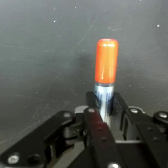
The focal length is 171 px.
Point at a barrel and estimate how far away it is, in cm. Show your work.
Pixel: (104, 94)
Endpoints: (94, 81), (114, 83)
Apparent size = sqrt((114 - 94)**2 + (83 - 81)**2) = 20 px
Actual size ~ 1.8 cm
Distance from the camera = focal length * actual size / apparent size = 171 * 1.8 / 20 = 15.4 cm
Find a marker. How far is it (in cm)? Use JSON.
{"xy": [106, 76], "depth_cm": 15.0}
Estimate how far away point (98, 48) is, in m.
0.147
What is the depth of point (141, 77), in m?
0.223
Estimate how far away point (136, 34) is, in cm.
20.4
